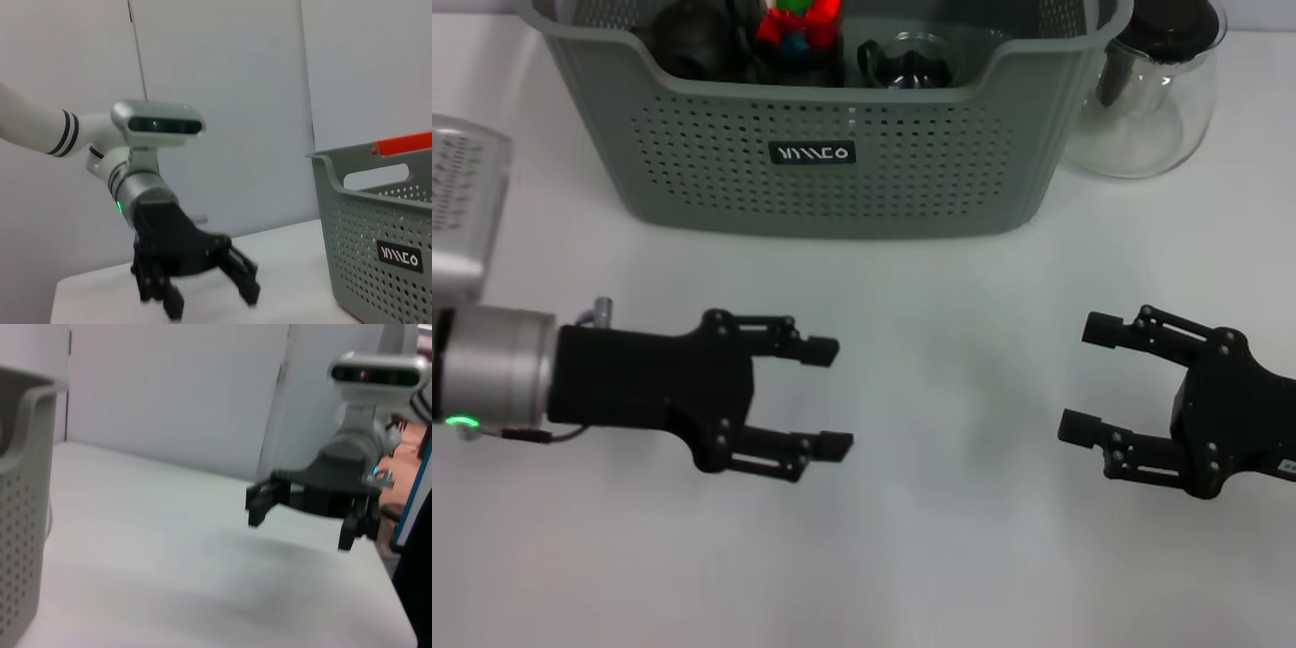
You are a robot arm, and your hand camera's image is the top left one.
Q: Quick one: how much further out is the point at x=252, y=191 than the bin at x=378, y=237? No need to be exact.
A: 527 millimeters.
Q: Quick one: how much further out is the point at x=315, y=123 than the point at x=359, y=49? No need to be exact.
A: 162 millimeters.
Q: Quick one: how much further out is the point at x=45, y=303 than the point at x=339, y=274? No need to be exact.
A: 330 millimeters.
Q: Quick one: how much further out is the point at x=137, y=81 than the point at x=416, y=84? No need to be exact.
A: 164 millimeters.
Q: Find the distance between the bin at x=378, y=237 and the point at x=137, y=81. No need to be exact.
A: 591 millimeters.
